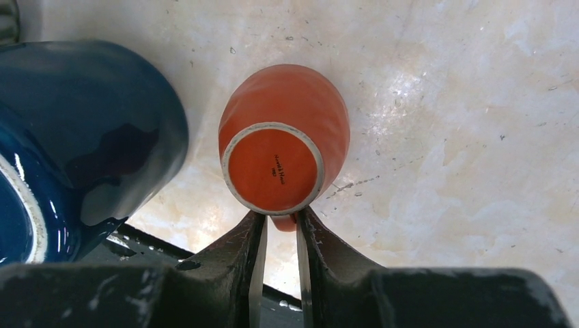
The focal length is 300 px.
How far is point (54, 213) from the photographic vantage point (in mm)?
91

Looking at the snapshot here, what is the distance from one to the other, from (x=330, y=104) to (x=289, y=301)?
0.495ft

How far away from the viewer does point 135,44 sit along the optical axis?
148 millimetres

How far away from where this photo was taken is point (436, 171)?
0.526 feet

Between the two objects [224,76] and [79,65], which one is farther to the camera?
[224,76]

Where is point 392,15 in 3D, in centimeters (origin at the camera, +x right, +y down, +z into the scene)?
(4.6, -6.8, 13.2)

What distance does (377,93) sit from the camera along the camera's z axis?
0.481ft

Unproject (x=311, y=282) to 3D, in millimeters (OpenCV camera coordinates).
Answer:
(6, 32, 81)

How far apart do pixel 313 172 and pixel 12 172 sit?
91 millimetres

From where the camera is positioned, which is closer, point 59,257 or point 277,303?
point 59,257

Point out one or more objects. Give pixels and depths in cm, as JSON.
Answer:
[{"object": "table", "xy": [465, 137], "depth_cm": 15.1}, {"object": "orange mug", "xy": [276, 147], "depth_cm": 10.5}, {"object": "blue mug", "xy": [82, 137], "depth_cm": 9.9}]

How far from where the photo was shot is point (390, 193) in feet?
0.553

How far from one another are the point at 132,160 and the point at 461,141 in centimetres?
15.7

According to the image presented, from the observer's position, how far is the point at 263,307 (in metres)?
0.215

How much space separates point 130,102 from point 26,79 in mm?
35

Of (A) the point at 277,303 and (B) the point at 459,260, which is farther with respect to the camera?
(A) the point at 277,303

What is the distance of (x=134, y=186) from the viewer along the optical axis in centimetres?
12.6

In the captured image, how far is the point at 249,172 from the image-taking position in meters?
0.109
